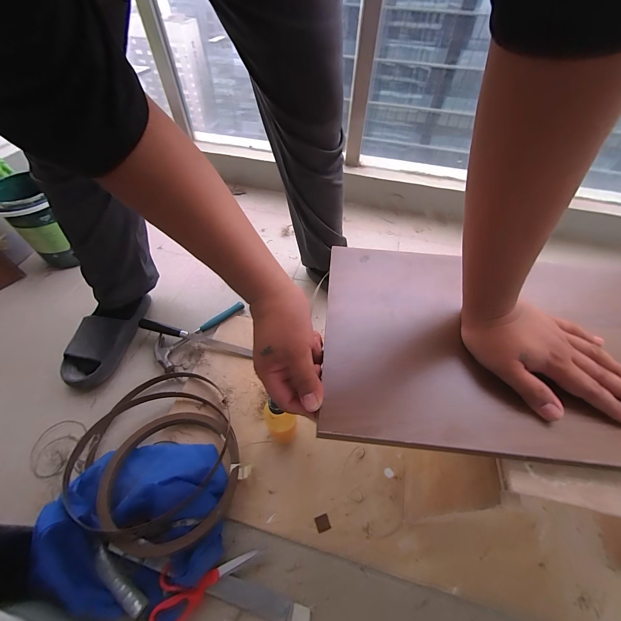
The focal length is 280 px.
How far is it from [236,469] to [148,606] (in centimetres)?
20.3

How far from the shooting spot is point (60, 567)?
389 millimetres

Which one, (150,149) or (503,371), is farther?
(503,371)

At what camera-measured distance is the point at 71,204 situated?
497mm

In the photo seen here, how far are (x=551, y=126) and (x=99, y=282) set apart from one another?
75.8 centimetres

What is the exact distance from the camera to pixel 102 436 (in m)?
0.553

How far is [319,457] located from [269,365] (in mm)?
368

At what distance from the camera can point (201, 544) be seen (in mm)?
432

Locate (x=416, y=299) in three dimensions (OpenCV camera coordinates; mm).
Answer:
(139, -14, 362)

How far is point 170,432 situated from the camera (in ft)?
1.869

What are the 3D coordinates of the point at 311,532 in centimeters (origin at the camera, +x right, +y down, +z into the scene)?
(0.2, 38.5, 48.0)

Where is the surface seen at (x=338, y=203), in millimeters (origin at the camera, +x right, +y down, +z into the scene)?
(63, -243, 630)

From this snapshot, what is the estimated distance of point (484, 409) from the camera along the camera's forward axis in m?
0.281

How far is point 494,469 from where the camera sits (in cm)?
27.8

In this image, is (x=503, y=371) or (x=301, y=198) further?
(x=301, y=198)

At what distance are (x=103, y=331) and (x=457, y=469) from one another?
0.749 m

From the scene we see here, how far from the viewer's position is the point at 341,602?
430 mm

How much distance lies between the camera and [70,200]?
1.611ft

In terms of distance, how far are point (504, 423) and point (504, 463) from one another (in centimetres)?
3.8

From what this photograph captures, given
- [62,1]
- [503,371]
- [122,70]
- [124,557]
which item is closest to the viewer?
[62,1]

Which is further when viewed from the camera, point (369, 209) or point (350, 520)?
point (369, 209)

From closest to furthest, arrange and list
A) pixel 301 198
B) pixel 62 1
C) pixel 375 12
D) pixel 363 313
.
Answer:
pixel 62 1
pixel 363 313
pixel 301 198
pixel 375 12

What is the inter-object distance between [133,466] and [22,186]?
2.487 feet
